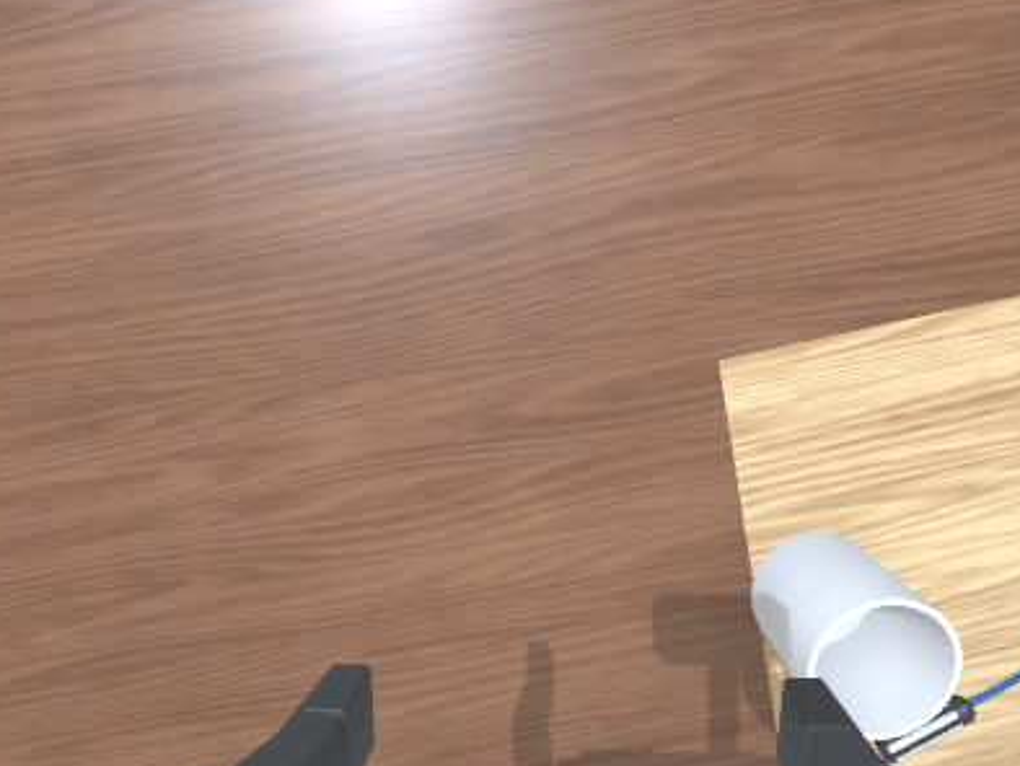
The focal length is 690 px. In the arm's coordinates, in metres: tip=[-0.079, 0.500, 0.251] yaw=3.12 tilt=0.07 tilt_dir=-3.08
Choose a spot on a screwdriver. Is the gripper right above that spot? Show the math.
Screwdriver: pixel (951, 718)
Going straight down, the gripper lands at: (553, 479)
Gap right in the picture ≈ 0.223 m
Gap up in the picture ≈ -0.129 m
Picture right, in the arm's axes = (cos(yaw), sin(yaw)) = (cos(3.12), sin(3.12)) = (-1.000, 0.022)
Picture up, in the arm's axes = (-sin(yaw), cos(yaw)) = (-0.022, -1.000)
Move = gap right × picture right + gap up × picture up = 0.223 × (-1.000, 0.022) + (-0.129) × (-0.022, -1.000) = (-0.220, 0.134) m
Goal = tip + move = (-0.079, 0.500) + (-0.220, 0.134) = (-0.299, 0.634) m
Length of the move = √((-0.220)² + 0.134²) = 0.258 m
Lined up (within 0.02 m)? 0.258 ≥ 0.02, so no
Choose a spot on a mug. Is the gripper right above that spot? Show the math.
Mug: pixel (871, 650)
Going straight down, the gripper lands at: (553, 479)
Gap right in the picture ≈ 0.167 m
Gap up in the picture ≈ -0.082 m
Picture right, in the arm's axes = (cos(yaw), sin(yaw)) = (cos(3.12), sin(3.12)) = (-1.000, 0.022)
Picture up, in the arm's axes = (-sin(yaw), cos(yaw)) = (-0.022, -1.000)
Move = gap right × picture right + gap up × picture up = 0.167 × (-1.000, 0.022) + (-0.082) × (-0.022, -1.000) = (-0.165, 0.086) m
Goal = tip + move = (-0.079, 0.500) + (-0.165, 0.086) = (-0.244, 0.586) m
Length of the move = √((-0.165)² + 0.086²) = 0.186 m
Lined up (within 0.02 m)? 0.186 ≥ 0.02, so no
